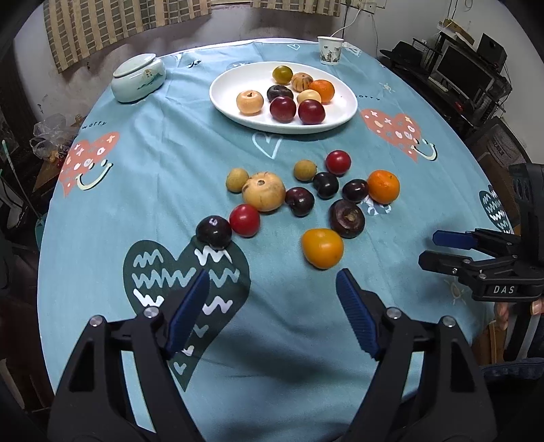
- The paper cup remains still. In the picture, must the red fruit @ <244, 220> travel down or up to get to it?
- up
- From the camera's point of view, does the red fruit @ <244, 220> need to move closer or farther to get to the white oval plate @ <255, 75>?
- farther
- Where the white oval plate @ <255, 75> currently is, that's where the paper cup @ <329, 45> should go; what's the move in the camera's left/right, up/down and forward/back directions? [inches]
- left 7.2 in; down 6.3 in; back 1.5 in
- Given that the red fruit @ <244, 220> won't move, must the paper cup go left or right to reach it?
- left
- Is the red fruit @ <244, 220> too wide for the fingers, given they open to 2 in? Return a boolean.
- false
